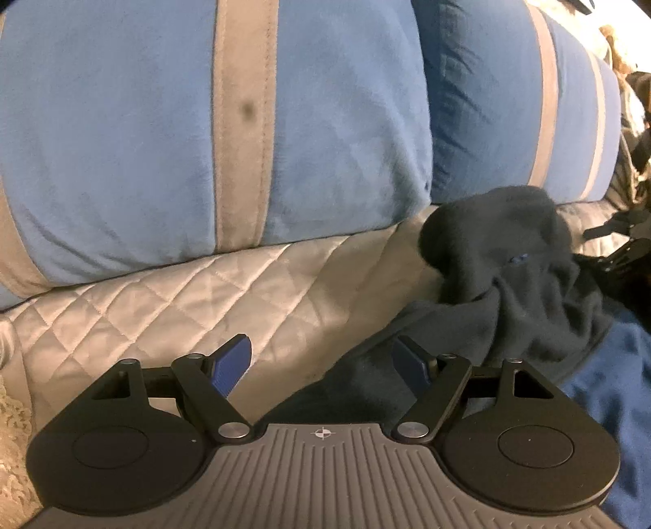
Which of these two is further from the camera: the surface at (123, 445), the blue cushions at (122, 134)?
Answer:
blue cushions at (122, 134)
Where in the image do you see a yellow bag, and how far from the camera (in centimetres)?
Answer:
Yellow bag not visible.
